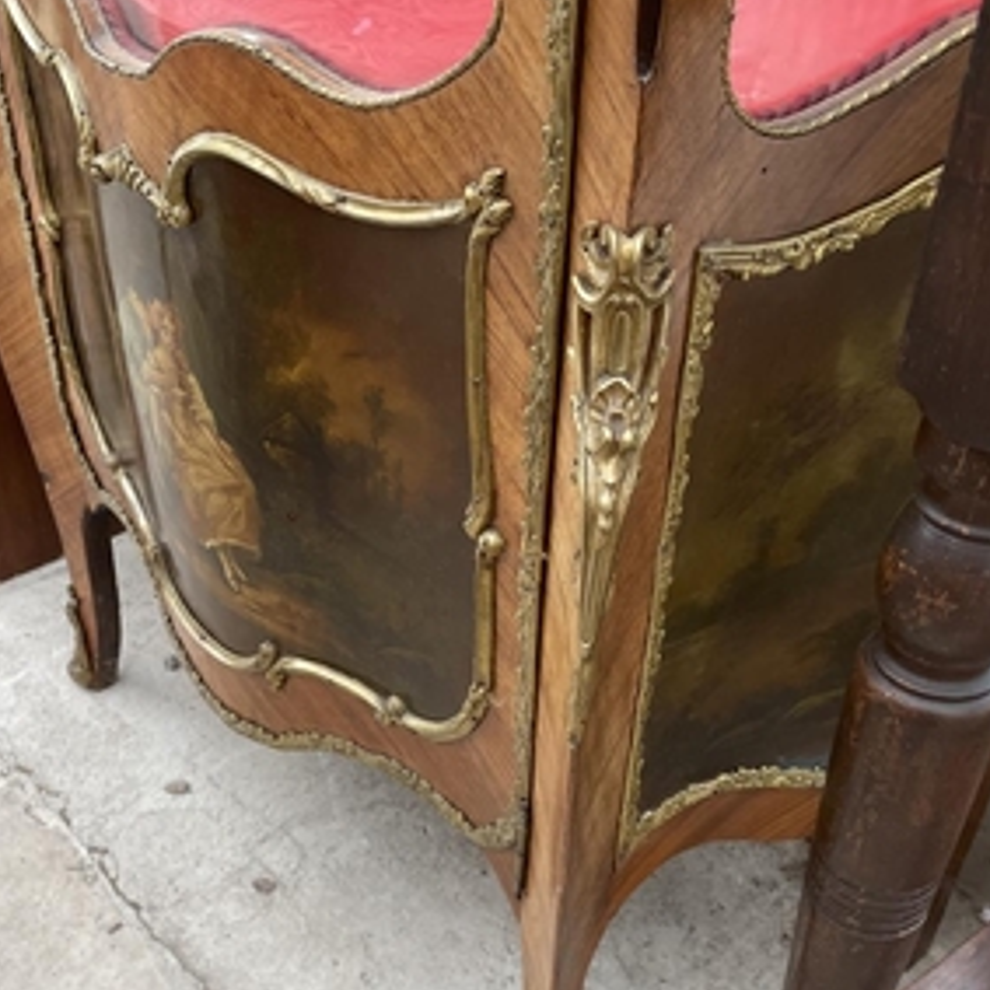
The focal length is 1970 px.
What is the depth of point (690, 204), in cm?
81.4
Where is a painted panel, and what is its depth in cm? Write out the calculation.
Position in the image: (778, 505)
Edge pixels: (659, 820), (841, 225)
Apparent size = √((841 - 659)² + (820 - 225)²) = 622 px
Physical size ≈ 30.7 cm
Distance = focal length × physical size / apparent size = 1970 × 30.7 / 622 = 97.2 cm
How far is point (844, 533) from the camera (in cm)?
102.2
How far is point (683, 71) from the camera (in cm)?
77.9
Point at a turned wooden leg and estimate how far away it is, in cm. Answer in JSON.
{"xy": [879, 830], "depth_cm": 93.7}
